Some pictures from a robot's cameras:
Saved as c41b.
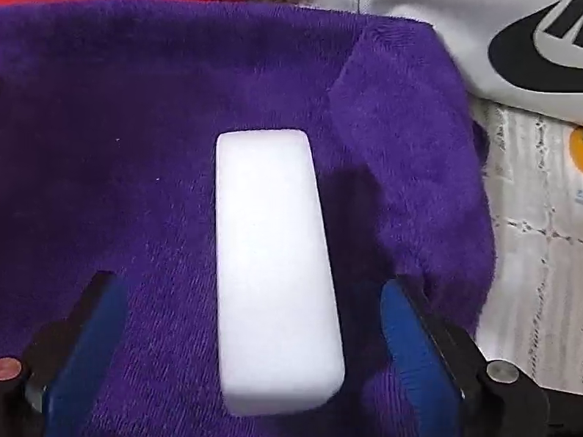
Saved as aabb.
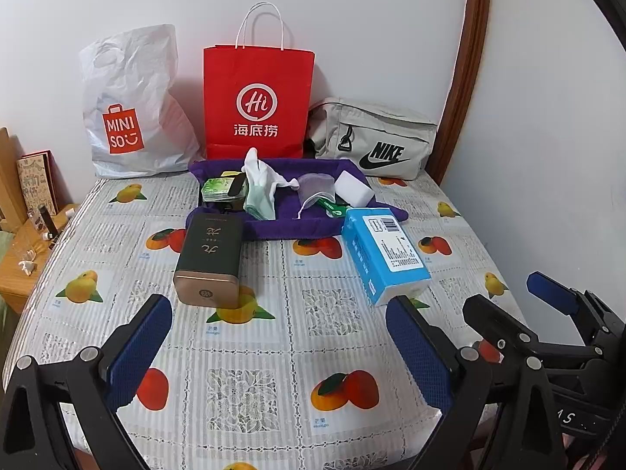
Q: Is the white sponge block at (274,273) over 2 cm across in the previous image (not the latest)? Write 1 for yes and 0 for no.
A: 1
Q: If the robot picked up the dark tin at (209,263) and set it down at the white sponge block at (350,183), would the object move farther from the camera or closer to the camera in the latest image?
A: Farther
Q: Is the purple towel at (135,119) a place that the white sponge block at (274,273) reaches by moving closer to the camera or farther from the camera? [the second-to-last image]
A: Farther
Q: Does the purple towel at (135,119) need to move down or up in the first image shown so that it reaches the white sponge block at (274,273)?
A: Down
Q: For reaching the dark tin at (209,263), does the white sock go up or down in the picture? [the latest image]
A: Down
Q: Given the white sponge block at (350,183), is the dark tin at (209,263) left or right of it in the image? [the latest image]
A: Left
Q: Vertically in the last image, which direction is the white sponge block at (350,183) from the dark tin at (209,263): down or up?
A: Up
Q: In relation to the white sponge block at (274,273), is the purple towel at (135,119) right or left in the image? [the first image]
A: Left
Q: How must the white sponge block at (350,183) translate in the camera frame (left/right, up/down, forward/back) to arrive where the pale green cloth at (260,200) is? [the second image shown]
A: 17.3 cm to the left, 4.0 cm down, 5.8 cm back
